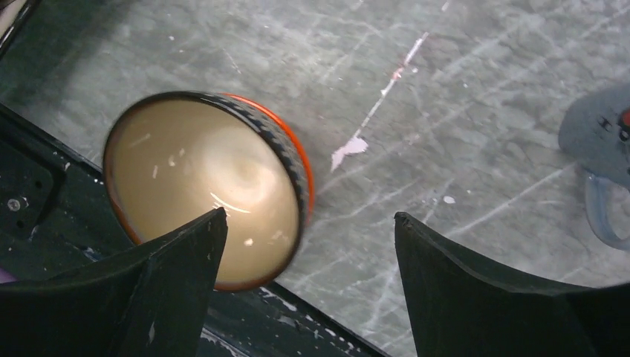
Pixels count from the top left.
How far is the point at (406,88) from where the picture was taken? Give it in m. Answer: Roughly 0.225 m.
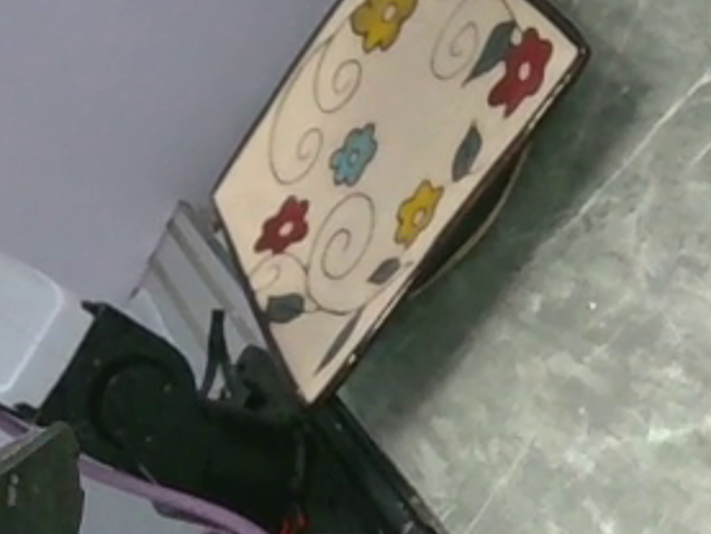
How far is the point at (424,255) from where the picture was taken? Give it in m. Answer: Roughly 0.485 m.
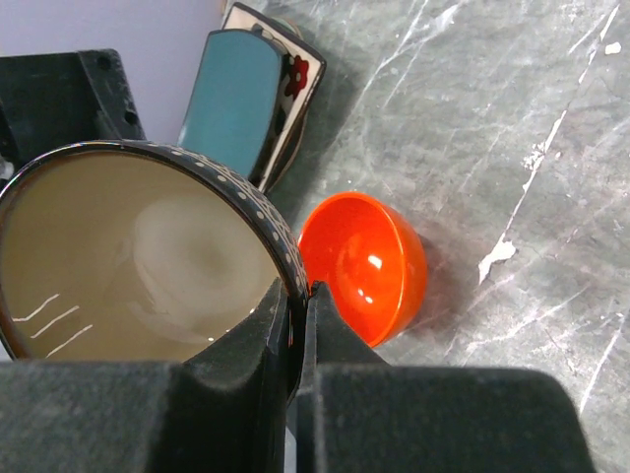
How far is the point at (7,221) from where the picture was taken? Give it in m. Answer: Roughly 0.137 m.
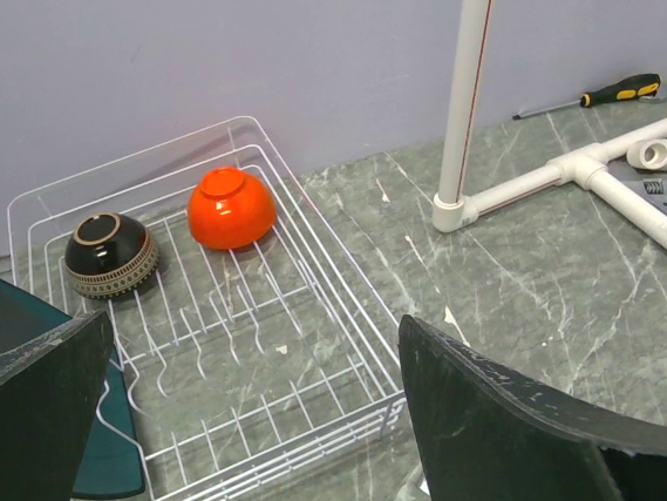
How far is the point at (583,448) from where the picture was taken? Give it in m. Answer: Roughly 0.064 m.
